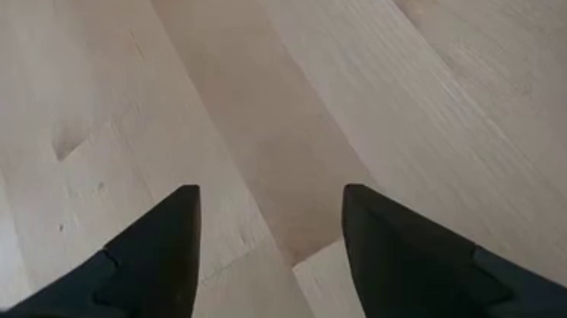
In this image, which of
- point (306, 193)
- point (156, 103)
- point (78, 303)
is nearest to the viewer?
point (78, 303)

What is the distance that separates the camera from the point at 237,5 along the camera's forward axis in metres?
0.229

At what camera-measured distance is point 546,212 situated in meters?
0.168

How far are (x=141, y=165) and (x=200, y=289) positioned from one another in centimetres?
6.7

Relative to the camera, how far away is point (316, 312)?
0.195 m

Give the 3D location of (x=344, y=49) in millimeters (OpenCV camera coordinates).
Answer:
(25, -45, 203)

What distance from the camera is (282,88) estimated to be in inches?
8.38

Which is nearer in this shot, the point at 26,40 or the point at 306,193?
the point at 306,193

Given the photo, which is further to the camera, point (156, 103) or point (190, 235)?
point (156, 103)

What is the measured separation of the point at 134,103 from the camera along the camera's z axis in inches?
9.80

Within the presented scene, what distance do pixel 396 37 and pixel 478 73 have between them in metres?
0.033

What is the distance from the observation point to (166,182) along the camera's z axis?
0.234 meters

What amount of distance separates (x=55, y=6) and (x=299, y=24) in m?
0.170

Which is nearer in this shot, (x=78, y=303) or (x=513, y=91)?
(x=78, y=303)

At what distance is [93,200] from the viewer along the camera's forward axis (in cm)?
25.2

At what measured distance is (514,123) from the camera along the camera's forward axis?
0.571 ft

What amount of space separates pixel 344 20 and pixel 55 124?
0.176 metres

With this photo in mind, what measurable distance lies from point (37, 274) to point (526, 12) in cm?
26.2

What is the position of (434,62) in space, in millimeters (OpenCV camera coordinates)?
(55, -36, 188)

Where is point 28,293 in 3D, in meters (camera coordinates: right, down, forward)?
(-0.141, 0.074, 0.264)

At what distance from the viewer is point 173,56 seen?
9.49 inches

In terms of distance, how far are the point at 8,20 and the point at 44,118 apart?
8.7 cm

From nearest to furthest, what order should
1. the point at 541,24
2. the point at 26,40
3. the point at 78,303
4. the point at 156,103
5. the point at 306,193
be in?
the point at 78,303
the point at 541,24
the point at 306,193
the point at 156,103
the point at 26,40
